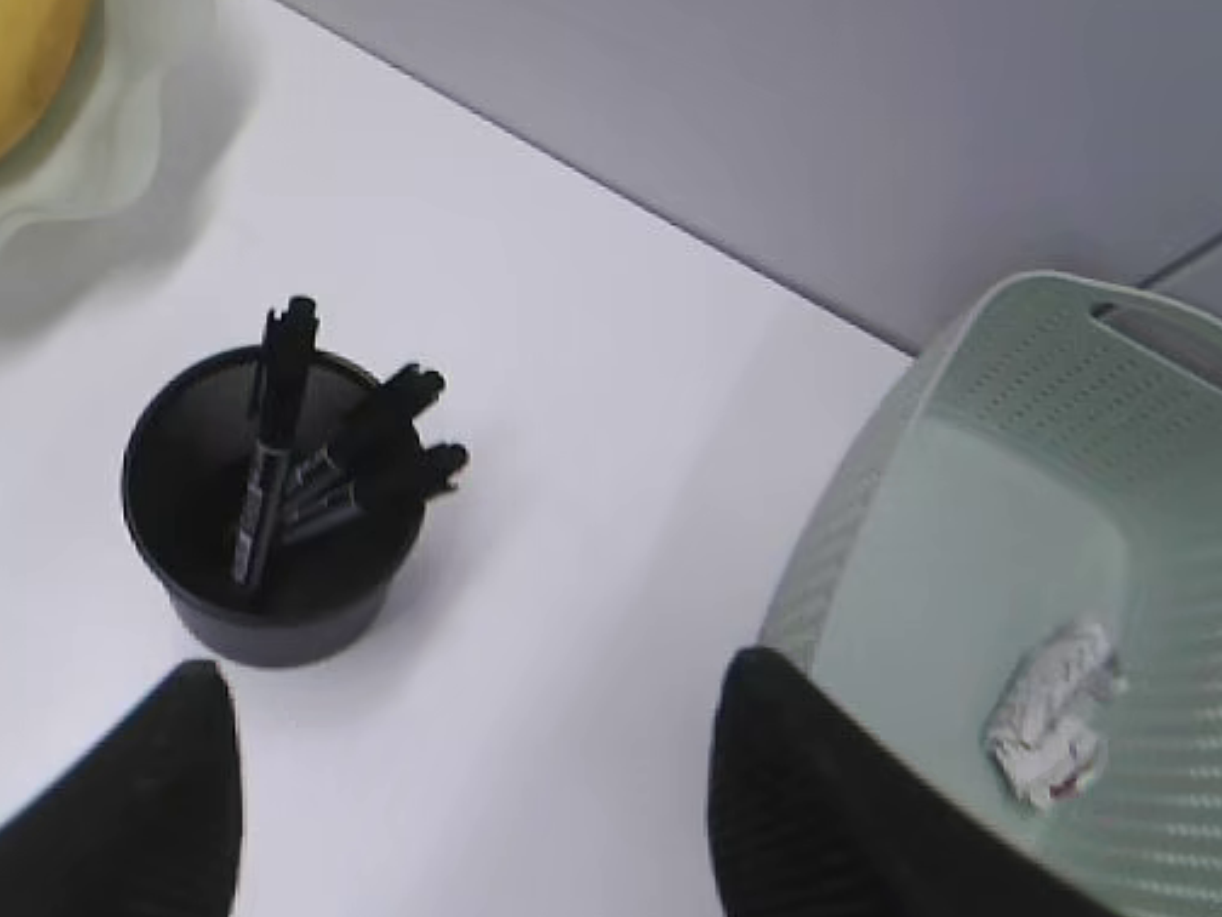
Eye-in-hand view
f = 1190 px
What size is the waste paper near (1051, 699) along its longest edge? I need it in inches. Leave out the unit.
2.8

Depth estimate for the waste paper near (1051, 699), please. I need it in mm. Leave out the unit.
432

